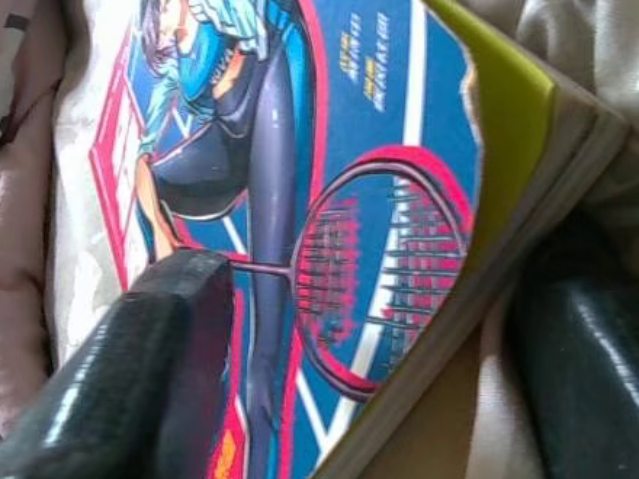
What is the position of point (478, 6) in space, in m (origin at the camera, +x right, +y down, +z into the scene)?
(0.026, -0.038, 0.095)

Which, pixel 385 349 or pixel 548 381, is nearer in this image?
pixel 548 381

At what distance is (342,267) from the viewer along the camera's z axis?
0.351 ft

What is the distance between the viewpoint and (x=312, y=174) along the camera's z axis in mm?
119

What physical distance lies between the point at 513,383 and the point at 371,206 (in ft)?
0.124

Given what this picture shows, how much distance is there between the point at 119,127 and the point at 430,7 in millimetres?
202

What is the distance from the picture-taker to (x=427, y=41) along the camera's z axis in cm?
8.9

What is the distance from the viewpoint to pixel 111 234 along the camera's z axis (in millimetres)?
259

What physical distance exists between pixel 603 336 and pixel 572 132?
0.026 meters

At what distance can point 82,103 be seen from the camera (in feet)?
1.137

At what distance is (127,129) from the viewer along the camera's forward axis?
25.0 cm

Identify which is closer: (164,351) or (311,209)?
(164,351)

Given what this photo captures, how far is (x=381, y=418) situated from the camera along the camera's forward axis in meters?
0.103

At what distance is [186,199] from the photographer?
0.183m

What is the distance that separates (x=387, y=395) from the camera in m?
0.098

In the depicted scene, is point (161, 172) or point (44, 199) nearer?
point (161, 172)

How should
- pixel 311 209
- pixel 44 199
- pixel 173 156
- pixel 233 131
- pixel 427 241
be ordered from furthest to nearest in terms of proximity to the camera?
1. pixel 44 199
2. pixel 173 156
3. pixel 233 131
4. pixel 311 209
5. pixel 427 241

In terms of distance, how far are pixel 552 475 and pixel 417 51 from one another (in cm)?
6.4

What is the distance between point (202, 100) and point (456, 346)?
0.397 feet

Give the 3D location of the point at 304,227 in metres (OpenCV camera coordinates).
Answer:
(-0.003, -0.002, 0.121)

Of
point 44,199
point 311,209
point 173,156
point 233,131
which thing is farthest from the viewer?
point 44,199

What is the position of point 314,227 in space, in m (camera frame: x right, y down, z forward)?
(-0.001, -0.002, 0.118)

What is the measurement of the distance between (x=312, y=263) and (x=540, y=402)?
0.054m
